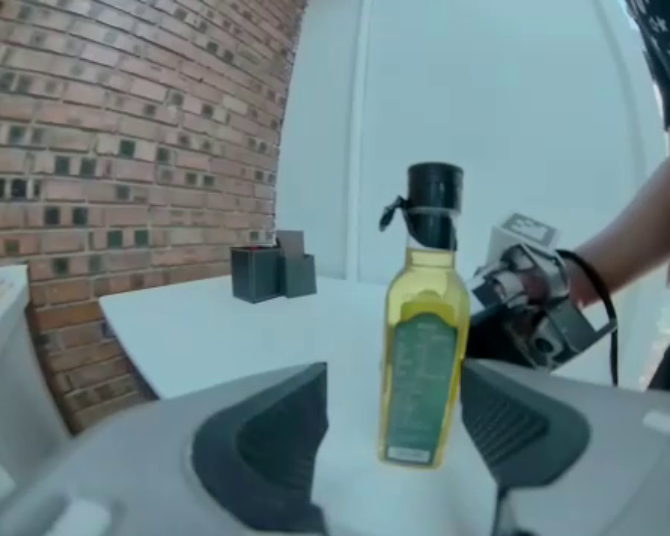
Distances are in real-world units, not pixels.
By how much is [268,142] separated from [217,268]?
521mm

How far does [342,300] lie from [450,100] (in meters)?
0.67

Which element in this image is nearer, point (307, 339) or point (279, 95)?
point (307, 339)

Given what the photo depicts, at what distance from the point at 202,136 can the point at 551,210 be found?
3.486ft

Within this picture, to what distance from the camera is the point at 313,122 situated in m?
0.79

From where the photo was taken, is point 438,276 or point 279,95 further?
point 279,95

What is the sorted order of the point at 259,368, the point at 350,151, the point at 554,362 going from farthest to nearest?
1. the point at 350,151
2. the point at 259,368
3. the point at 554,362

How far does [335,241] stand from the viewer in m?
0.79

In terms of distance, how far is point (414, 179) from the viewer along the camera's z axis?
10.3cm

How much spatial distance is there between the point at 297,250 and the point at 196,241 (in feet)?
1.20

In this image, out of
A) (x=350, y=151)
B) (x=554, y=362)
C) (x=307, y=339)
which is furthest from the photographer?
(x=350, y=151)

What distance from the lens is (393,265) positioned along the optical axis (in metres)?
0.69

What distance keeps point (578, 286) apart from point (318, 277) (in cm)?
69.4

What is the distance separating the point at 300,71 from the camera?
80.3cm

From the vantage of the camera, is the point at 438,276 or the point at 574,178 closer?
the point at 438,276

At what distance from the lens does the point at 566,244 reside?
406 millimetres

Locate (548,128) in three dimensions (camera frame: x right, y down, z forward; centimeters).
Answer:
(57.1, -39.0, 38.0)

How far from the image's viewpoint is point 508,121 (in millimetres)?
443

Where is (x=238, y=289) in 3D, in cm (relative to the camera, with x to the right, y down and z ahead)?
(-21.9, 5.0, 51.3)

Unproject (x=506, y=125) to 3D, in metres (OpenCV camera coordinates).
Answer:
(0.467, -0.407, 0.448)

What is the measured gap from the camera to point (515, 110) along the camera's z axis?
1.388 feet

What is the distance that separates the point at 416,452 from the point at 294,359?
20.7 centimetres

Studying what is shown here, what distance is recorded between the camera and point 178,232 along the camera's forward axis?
64.5cm
